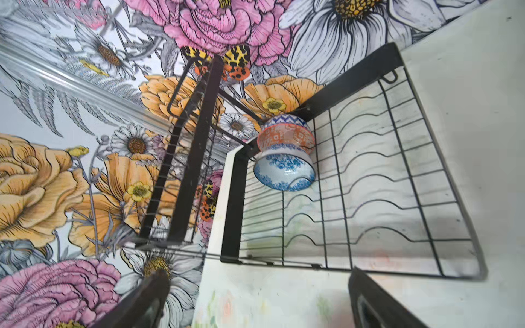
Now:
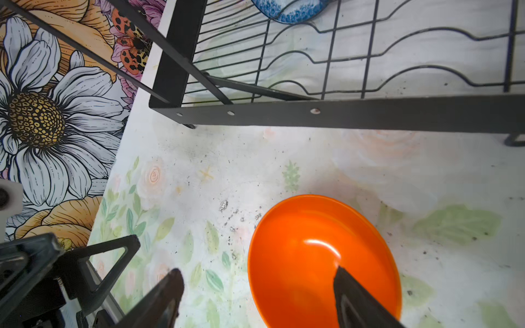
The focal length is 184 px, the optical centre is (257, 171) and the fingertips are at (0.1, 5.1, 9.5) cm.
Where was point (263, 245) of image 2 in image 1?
out of view
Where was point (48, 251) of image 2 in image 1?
out of view
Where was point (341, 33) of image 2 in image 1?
[325, 201]
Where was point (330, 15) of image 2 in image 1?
[316, 189]
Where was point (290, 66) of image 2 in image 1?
[300, 222]
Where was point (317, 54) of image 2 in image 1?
[314, 216]
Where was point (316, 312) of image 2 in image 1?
out of view
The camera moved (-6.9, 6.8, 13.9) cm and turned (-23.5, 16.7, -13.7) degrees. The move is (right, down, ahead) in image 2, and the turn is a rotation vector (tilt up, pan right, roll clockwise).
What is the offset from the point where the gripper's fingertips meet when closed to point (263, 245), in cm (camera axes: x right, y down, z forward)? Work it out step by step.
In image 1: out of view, so can't triangulate
Depth by eye: about 18.6 cm
Right of the camera: about 0.5 cm
Down from the camera: about 7.0 cm
From the fingertips = (right, down, depth) - fingertips = (0.5, 7.0, 18.6) - (0.1, 5.1, 9.5) = (0.4, 1.9, 9.1) cm
Between the fingers? no
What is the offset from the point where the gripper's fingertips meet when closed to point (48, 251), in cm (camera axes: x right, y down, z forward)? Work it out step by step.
In image 1: out of view, so can't triangulate
Depth by eye: about 11.2 cm
Right of the camera: about -12.8 cm
Down from the camera: about 4.5 cm
From the fingertips = (right, down, depth) - fingertips = (-12.8, 4.5, 11.2) - (0.1, 5.1, 9.5) = (-12.9, -0.6, 1.7) cm
Between the fingers? no
